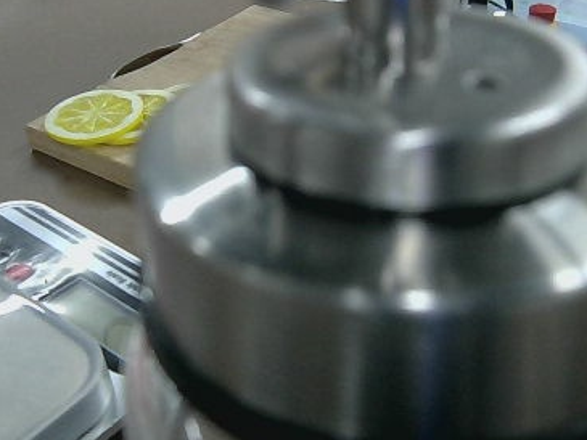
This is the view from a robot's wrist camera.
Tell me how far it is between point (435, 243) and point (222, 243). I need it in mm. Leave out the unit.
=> 58
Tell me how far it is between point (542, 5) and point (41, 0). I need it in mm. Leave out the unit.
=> 511
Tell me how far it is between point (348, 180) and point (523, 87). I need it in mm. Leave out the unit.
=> 83
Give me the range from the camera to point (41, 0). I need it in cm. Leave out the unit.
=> 65
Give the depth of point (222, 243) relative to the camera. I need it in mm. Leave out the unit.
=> 202
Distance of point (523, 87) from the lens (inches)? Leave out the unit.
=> 10
